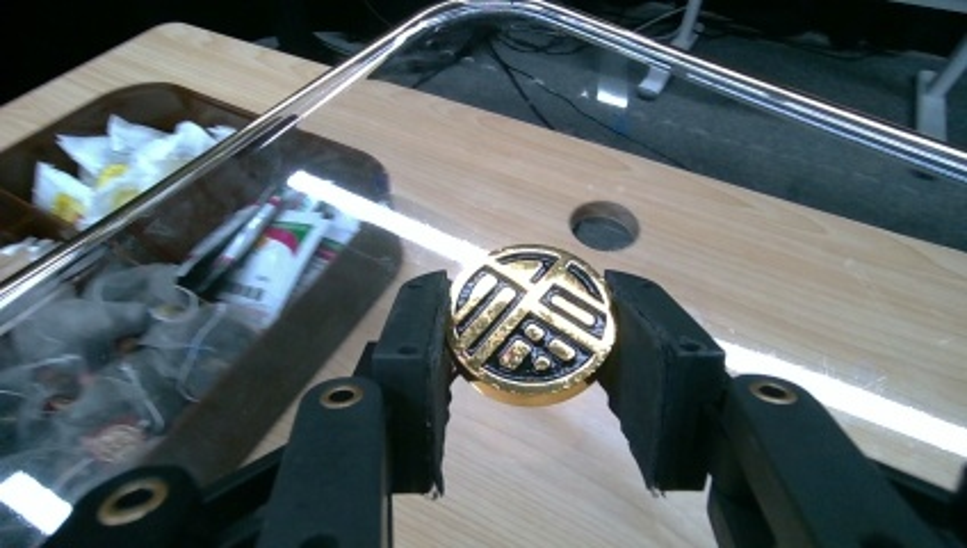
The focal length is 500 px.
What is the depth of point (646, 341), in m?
0.078
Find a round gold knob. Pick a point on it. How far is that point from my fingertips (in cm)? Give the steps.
Where the fingertips would meet: at (521, 302), depth ≈ 11.2 cm
Round gold knob: at (532, 320), depth ≈ 9.1 cm
Ahead = object depth − fingertip depth = 9.1 − 11.2 = -2.1 cm
Right of the fingertips ≈ 0.0 cm
Down from the fingertips ≈ 0.2 cm
Distance = √(ahead² + right² + down²) = √((-2.1)² + 0.0² + 0.2²) = 2.1 cm
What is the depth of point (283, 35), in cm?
149.5
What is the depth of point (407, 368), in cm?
7.2
